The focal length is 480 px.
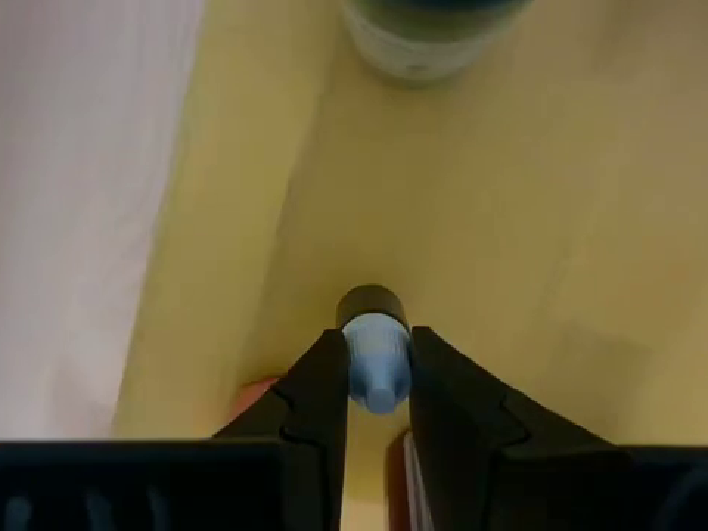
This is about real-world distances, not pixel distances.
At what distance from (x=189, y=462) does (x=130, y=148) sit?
11.6cm

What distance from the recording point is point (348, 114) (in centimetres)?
12.4

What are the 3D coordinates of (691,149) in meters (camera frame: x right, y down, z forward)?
(0.085, -0.029, 0.123)

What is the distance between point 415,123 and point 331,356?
67mm

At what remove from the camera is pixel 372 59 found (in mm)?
119

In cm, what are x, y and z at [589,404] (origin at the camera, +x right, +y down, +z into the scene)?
(6.9, 4.1, 14.1)

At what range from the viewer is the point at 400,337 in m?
0.10

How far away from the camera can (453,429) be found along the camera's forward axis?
72 millimetres

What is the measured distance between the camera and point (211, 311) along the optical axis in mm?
139

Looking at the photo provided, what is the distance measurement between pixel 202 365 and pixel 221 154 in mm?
63

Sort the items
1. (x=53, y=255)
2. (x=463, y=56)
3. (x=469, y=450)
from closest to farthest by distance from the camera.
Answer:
(x=469, y=450) < (x=463, y=56) < (x=53, y=255)

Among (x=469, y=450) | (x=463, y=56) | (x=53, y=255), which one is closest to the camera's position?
(x=469, y=450)

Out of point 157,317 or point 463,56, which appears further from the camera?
point 157,317

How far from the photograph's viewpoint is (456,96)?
122 millimetres

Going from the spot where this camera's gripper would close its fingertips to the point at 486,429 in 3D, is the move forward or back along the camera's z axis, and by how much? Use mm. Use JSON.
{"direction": "back", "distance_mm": 47}

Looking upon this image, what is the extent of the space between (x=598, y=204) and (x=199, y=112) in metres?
0.11

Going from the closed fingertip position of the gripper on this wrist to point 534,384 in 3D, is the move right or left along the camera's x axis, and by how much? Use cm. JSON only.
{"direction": "right", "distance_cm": 4.6}

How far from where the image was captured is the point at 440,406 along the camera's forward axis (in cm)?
7.7

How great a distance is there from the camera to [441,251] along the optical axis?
131 mm

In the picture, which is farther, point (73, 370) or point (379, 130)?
point (73, 370)

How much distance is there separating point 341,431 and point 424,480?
1.02 inches

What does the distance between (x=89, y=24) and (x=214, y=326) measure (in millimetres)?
87

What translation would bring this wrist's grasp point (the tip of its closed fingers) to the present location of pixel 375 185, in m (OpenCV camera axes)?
(-0.001, -0.042, 0.018)

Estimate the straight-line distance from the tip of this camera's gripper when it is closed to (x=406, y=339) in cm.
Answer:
0.9

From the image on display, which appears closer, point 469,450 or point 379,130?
point 469,450

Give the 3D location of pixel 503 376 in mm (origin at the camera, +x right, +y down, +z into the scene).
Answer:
(44, 32, 140)

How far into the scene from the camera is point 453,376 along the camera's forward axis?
0.263ft
